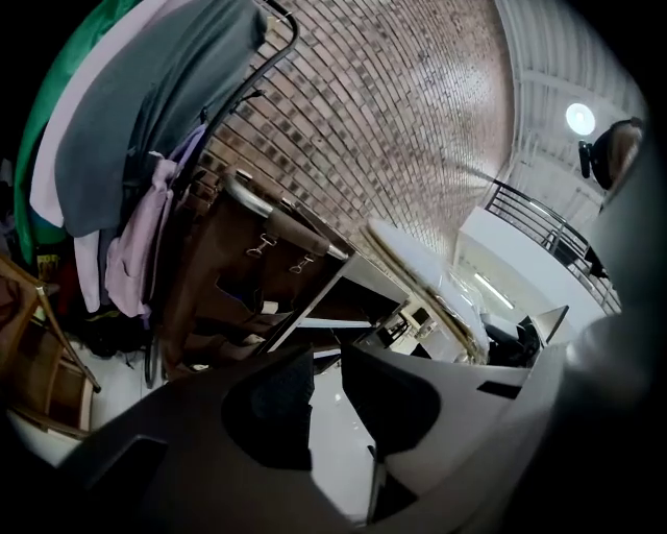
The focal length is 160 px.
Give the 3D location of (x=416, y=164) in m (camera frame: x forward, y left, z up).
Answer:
(0.954, -0.626, 0.730)

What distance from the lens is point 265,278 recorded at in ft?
1.071

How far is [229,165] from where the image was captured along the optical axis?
501mm

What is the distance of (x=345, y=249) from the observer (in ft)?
1.333

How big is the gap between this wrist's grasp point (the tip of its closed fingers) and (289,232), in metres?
0.207

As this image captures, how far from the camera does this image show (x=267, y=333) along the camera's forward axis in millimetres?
459

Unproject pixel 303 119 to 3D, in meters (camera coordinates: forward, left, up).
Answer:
(0.519, 0.113, 0.609)

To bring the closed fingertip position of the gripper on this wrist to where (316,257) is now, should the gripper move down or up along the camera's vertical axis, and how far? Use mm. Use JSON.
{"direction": "up", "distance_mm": 69}

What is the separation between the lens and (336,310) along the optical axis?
77.5 centimetres

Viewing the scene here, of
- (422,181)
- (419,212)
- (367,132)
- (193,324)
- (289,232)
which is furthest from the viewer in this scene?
(419,212)

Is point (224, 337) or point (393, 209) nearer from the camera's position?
point (224, 337)

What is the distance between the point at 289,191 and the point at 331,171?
241 mm

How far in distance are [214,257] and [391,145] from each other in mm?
1045

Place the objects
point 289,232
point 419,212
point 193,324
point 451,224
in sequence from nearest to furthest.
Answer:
point 289,232
point 193,324
point 419,212
point 451,224

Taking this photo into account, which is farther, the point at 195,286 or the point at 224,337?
the point at 224,337

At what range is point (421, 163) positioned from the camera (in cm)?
96.6

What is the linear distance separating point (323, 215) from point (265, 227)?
669mm

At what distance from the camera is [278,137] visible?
1.725 feet

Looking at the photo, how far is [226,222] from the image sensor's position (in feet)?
0.785

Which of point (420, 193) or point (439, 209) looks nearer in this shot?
point (420, 193)

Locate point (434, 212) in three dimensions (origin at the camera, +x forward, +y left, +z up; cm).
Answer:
(146.3, -110.6, 55.5)

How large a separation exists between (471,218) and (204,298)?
3401 mm

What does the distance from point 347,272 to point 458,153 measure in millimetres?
1745

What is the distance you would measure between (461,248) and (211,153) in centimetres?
389.2

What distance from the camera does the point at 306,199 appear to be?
765 millimetres

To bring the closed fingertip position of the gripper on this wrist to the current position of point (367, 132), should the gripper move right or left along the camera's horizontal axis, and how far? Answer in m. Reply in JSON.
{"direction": "right", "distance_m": 0.184}

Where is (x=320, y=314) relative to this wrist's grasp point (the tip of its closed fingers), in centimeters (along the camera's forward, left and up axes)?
(52.5, 5.0, -15.6)
